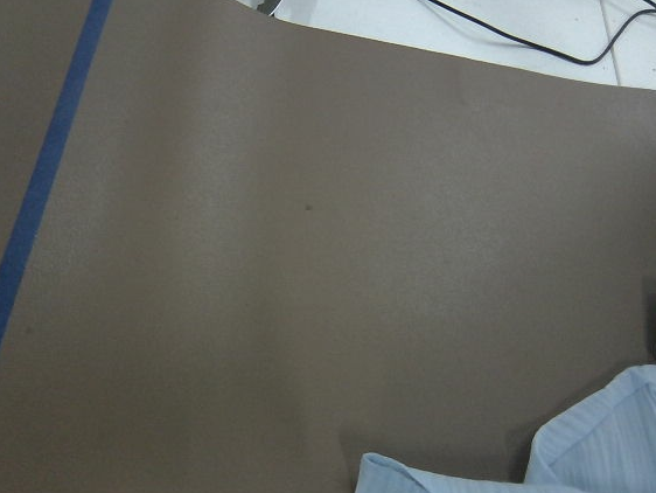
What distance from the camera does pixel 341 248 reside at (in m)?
0.254

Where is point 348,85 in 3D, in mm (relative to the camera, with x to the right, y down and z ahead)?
(11, -87, 299)

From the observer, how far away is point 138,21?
287mm

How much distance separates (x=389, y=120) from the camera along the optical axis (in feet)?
0.962

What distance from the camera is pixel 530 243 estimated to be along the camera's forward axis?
0.911 ft

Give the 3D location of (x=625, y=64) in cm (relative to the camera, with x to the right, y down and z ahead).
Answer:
(27.6, -16.9, 51.5)

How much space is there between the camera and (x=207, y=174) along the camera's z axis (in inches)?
10.09

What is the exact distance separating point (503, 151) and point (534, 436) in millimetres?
149

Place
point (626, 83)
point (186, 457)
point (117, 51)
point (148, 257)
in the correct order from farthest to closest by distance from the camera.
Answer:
point (626, 83) → point (117, 51) → point (148, 257) → point (186, 457)

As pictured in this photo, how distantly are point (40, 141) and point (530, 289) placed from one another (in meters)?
0.241

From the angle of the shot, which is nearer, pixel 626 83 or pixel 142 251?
pixel 142 251

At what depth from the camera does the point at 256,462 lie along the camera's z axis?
207 millimetres

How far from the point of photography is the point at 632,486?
0.766 feet

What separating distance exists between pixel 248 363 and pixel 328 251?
0.064 m

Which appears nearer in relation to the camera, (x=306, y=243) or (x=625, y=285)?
(x=306, y=243)

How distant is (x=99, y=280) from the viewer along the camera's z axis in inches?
8.82

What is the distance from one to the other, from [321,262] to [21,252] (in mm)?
127

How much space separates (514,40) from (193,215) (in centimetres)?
38.2

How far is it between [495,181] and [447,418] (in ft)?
0.422

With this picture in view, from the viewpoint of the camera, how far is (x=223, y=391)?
0.706ft

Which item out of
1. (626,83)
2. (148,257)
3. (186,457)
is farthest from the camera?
(626,83)

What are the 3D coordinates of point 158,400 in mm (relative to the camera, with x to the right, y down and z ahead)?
(-66, 60, 209)
